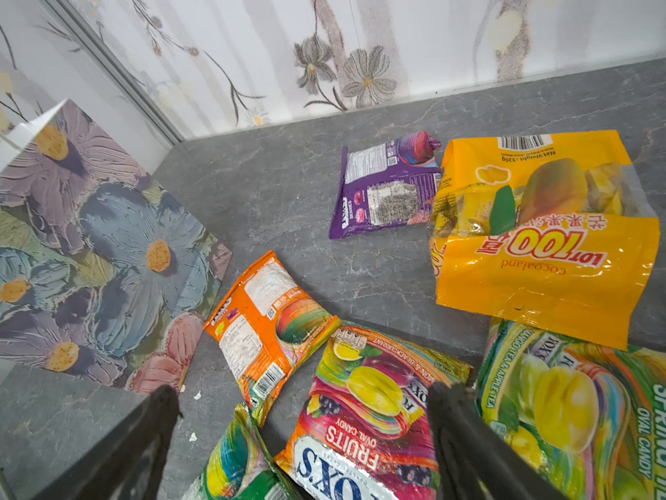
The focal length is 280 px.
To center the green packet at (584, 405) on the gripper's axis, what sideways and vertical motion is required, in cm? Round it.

Right by 19cm and down by 9cm.

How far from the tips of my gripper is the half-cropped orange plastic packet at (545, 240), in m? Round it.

0.23m.

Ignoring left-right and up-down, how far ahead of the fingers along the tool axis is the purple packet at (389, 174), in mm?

298mm.

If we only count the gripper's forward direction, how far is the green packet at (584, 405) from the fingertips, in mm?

57mm.

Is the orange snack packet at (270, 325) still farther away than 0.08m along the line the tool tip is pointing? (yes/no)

Yes.

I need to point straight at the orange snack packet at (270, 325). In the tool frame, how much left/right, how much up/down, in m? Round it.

Left by 0.03m and down by 0.14m.

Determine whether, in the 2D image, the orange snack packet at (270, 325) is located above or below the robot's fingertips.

Above.

